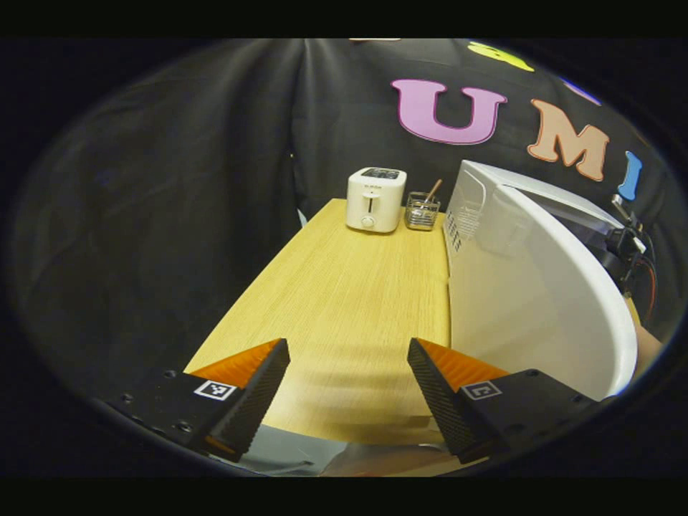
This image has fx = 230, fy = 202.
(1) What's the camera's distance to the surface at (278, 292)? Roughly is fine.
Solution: 37 cm
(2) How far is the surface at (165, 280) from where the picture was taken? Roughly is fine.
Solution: 36 cm
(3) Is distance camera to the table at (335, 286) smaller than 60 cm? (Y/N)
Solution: Y
